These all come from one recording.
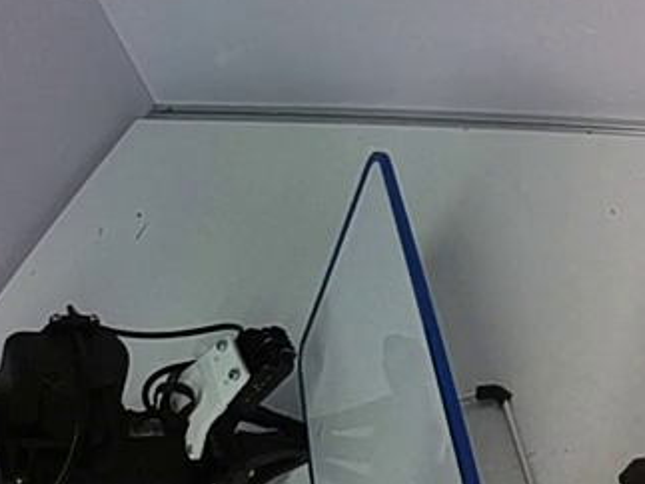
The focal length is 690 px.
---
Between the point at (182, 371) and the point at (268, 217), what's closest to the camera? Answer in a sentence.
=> Pretty sure it's the point at (182, 371).
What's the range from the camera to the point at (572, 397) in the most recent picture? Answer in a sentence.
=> It's roughly 46.1 centimetres from the lens.
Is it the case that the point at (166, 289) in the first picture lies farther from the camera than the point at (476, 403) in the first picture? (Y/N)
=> Y
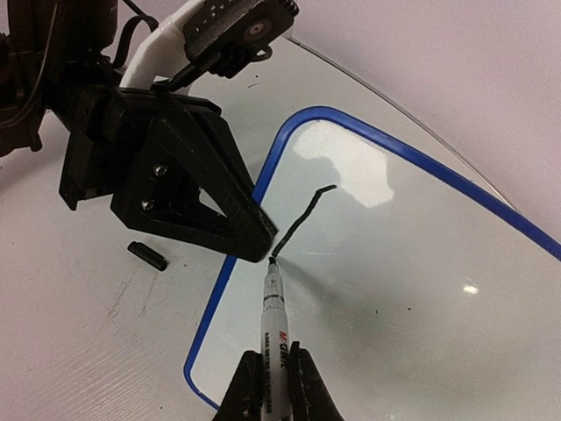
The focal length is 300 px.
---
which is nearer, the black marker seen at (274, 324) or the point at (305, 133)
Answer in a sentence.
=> The black marker seen at (274, 324) sits closer.
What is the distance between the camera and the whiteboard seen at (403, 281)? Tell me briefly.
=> 12.4 centimetres or so.
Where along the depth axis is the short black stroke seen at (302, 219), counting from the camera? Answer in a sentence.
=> I'd say 13.8 centimetres.
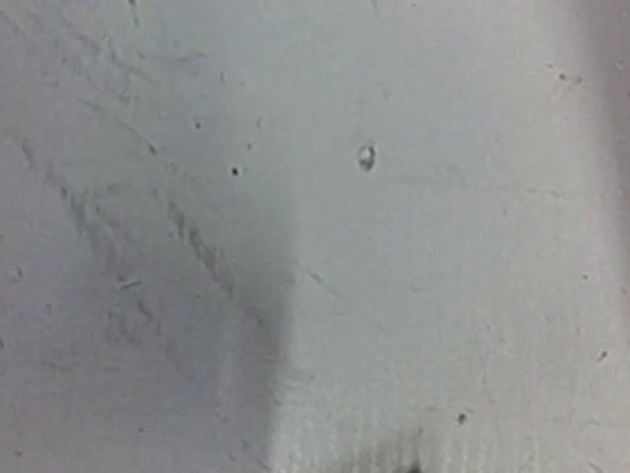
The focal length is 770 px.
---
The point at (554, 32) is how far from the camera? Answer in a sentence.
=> The point at (554, 32) sits about 19.0 centimetres away.
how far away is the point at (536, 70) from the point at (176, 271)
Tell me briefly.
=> ~10.4 centimetres
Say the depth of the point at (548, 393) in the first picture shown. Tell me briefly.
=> Maybe 46.9 centimetres.
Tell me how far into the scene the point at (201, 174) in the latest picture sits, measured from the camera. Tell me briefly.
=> Somewhere near 15.7 centimetres.
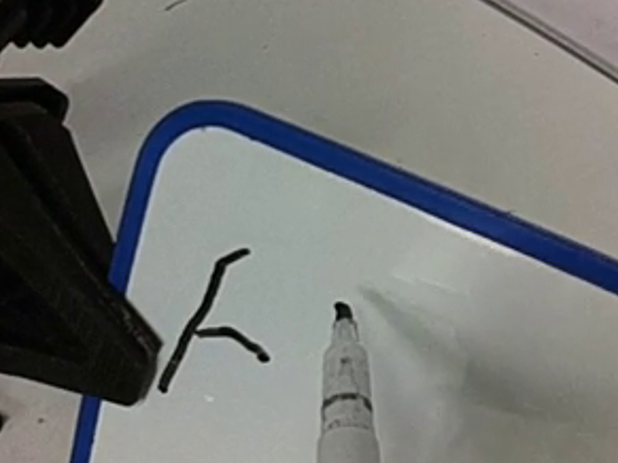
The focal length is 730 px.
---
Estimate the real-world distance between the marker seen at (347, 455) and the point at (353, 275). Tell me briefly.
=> About 5.6 centimetres, straight-line.
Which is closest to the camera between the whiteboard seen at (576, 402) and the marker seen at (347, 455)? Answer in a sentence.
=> The closer one is the marker.
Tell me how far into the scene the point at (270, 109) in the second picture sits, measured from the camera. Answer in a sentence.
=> It's about 43.7 centimetres away.
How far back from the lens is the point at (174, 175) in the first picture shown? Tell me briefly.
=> About 80.2 centimetres from the camera.
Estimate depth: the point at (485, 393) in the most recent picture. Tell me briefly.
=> Approximately 15.1 centimetres.
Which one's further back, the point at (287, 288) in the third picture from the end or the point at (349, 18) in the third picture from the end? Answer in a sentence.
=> The point at (349, 18) in the third picture from the end is farther.
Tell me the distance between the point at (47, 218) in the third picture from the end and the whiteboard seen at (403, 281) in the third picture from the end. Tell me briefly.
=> Roughly 35.4 centimetres in a straight line.
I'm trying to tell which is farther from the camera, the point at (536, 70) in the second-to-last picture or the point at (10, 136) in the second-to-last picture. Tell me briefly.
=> The point at (536, 70) in the second-to-last picture, by depth.
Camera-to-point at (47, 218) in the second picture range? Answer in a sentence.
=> The depth is 27.9 centimetres.
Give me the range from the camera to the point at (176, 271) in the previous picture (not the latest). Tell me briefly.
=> About 15.4 centimetres from the camera.
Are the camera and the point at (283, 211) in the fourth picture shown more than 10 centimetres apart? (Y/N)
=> Y
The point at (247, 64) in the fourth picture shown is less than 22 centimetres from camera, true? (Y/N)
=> N
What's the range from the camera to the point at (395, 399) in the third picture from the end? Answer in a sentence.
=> That's 13.3 centimetres.
